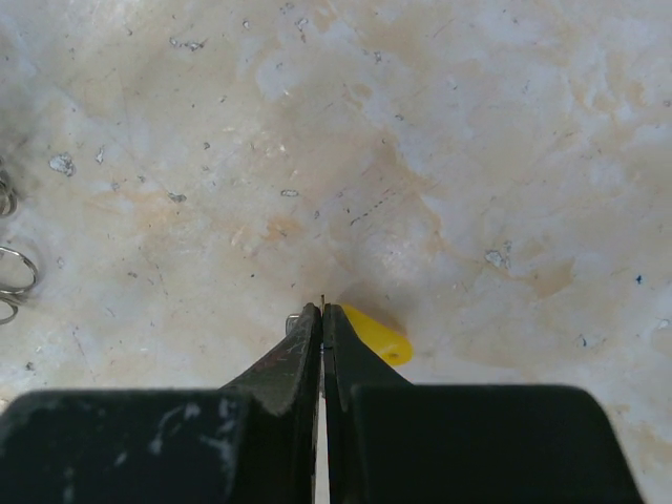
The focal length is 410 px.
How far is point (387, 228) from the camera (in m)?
0.162
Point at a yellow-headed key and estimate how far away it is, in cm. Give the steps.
Position in the image: (378, 336)
Edges: (342, 304), (409, 361)
Apparent size = √((409 - 342)² + (361 - 304)²) = 88 px
Actual size ≈ 3.8 cm
Depth = focal length × actual size / apparent size = 410 × 3.8 / 88 = 17.7 cm
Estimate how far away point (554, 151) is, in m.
0.155
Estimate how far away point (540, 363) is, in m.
0.181
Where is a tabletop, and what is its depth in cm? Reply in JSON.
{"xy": [484, 146], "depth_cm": 15.4}
